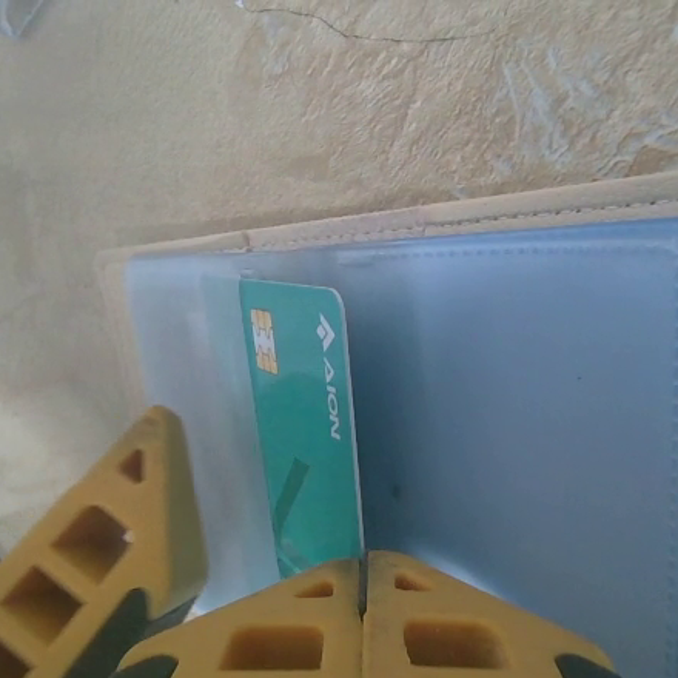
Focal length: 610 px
**Which lateral direction increases the gripper's distance from the card located at (302, 446)? Answer in JSON.**
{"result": "right"}

**Holding the holder located at (569, 384) in place, would the gripper need a rightward shift to come in line with it? Answer in JSON.**
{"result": true}

